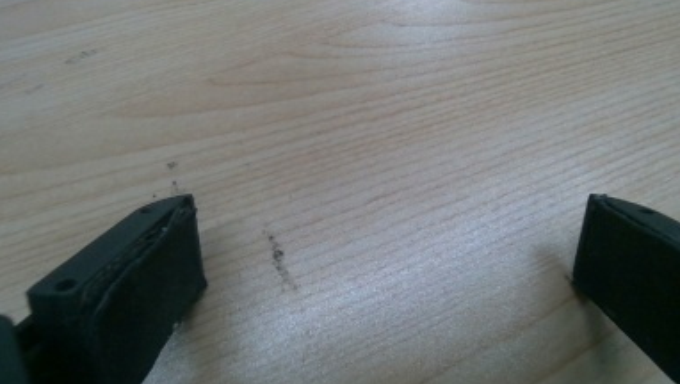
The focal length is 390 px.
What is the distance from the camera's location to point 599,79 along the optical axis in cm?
12.1

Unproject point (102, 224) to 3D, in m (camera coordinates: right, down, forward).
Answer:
(-0.064, 0.009, 0.105)

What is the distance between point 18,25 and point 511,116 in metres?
0.17

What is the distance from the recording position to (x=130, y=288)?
6.3 centimetres

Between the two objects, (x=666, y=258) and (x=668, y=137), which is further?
(x=668, y=137)

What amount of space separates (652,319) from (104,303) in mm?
91

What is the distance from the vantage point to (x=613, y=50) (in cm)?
12.6

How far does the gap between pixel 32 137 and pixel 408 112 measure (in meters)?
0.12

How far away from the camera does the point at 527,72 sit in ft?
0.40

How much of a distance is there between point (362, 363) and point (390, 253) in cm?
2.7

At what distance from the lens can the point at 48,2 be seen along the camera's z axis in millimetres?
145

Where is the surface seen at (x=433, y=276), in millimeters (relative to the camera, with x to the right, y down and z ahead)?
(23, 21, 96)

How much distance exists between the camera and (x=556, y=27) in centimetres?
13.1

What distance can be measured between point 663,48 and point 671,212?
0.06m

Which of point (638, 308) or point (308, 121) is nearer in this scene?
point (638, 308)

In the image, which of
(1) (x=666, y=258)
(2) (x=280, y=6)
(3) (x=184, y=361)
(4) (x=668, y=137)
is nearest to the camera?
(1) (x=666, y=258)

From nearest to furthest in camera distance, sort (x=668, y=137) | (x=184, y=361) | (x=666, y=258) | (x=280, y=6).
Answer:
(x=666, y=258) → (x=184, y=361) → (x=668, y=137) → (x=280, y=6)

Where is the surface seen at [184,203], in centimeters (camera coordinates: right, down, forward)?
(-3.3, 0.2, 8.1)

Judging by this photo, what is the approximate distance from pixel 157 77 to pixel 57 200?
4.8cm

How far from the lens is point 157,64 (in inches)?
5.10

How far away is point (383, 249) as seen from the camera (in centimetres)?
9.9

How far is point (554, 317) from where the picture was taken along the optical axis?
0.09 m
